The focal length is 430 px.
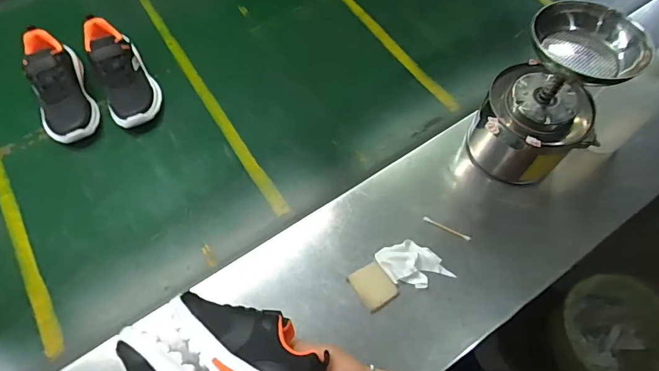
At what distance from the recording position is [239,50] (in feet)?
2.746

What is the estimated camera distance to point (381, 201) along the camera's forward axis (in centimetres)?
64.1

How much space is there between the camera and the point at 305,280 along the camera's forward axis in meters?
0.588

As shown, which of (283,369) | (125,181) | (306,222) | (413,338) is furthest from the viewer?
(125,181)

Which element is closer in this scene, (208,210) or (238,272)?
(238,272)

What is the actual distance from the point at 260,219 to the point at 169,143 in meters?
0.220

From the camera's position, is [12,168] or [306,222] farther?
[12,168]

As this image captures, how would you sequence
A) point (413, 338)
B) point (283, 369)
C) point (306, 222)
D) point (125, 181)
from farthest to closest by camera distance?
point (125, 181)
point (306, 222)
point (413, 338)
point (283, 369)

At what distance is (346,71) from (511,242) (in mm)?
432

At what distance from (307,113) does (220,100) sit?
0.159 m

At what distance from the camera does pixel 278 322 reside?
476 mm

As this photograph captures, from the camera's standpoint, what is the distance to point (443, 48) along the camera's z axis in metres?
0.891

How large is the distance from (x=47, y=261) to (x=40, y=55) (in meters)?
0.335

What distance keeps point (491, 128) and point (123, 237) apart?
0.558m

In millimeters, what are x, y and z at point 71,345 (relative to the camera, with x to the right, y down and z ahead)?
(-347, 214, 575)

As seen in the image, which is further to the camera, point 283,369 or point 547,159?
point 547,159

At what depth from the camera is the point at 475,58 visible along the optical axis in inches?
32.99

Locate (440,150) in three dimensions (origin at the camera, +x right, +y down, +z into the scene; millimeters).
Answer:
(180, -57, 693)

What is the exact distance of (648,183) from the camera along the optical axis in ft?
2.033

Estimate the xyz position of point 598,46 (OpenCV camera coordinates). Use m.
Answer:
(0.325, -0.168, 0.515)

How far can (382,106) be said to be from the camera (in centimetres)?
78.7

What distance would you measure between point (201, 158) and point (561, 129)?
54.5cm

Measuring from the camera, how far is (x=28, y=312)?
59.9 cm
